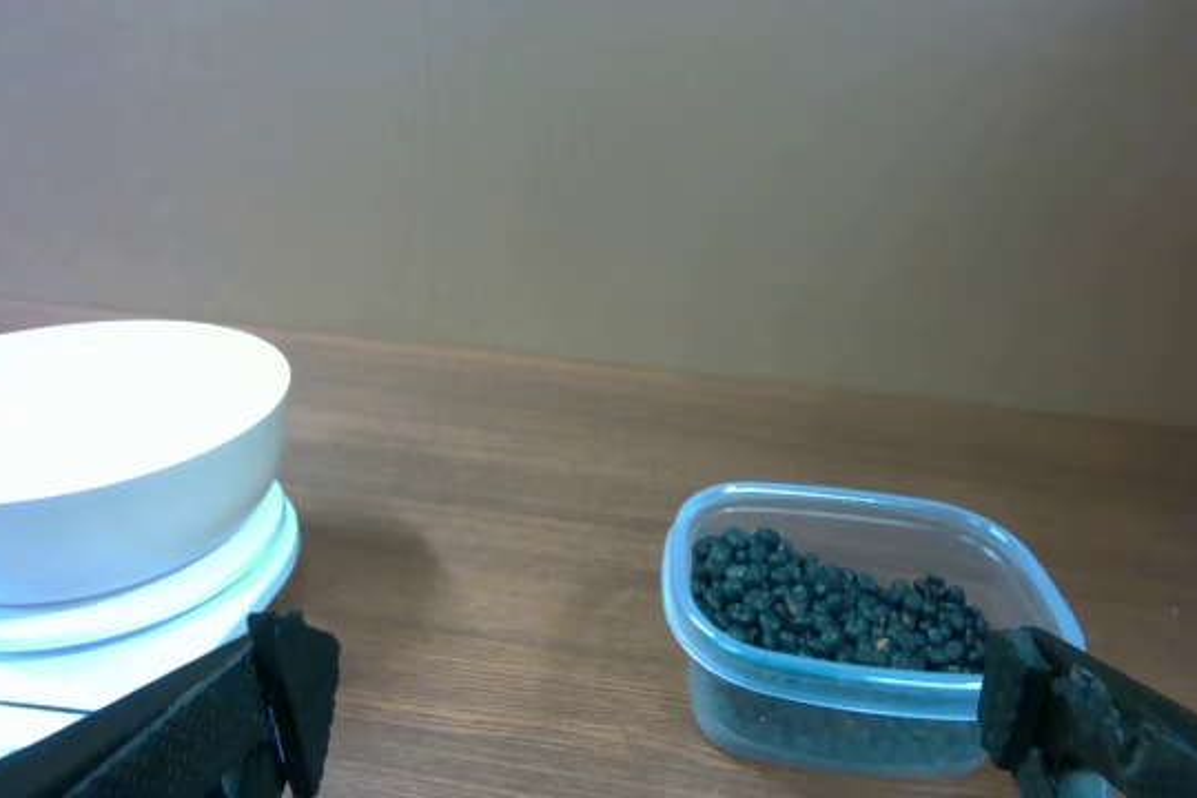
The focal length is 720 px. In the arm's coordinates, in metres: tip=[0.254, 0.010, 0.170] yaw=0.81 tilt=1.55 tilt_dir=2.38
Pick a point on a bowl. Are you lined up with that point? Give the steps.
Bowl: pixel (120, 413)
Going straight down, the gripper lands: below the image
Error right in the image ≈ -0.269 m
Error up in the image ≈ 0.256 m
Image right, in the arm's axes = (cos(yaw), sin(yaw)) = (cos(0.81), sin(0.81)) = (0.689, 0.724)
Image up, in the arm's axes = (-sin(yaw), cos(yaw)) = (-0.724, 0.689)
Move = error right × image right + error up × image up = -0.269 × (0.689, 0.724) + 0.256 × (-0.724, 0.689) = (-0.371, -0.018) m
New position = tip + move = (0.254, 0.010) + (-0.371, -0.018) = (-0.117, -0.008) m
Distance to move = √((-0.371)² + (-0.018)²) = 0.371 m
Lined up (within 0.02 m)? 0.371 ≥ 0.02, so no
